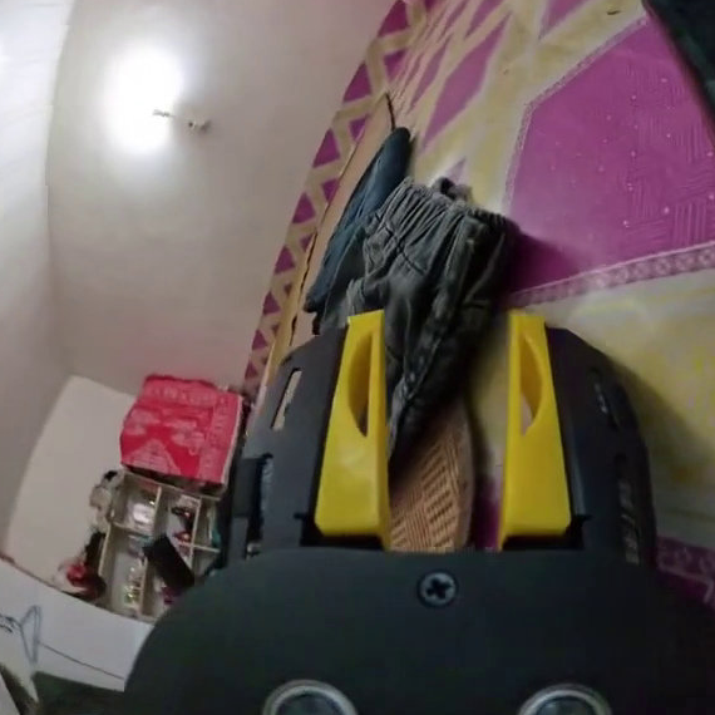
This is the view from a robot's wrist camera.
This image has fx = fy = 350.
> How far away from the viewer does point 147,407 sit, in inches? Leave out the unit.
131.3
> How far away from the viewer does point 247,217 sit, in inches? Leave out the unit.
93.7
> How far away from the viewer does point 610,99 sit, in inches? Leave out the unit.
6.2
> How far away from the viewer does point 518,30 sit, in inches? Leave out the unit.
12.3
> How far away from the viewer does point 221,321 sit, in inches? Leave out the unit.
121.8
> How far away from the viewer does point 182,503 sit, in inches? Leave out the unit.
128.4
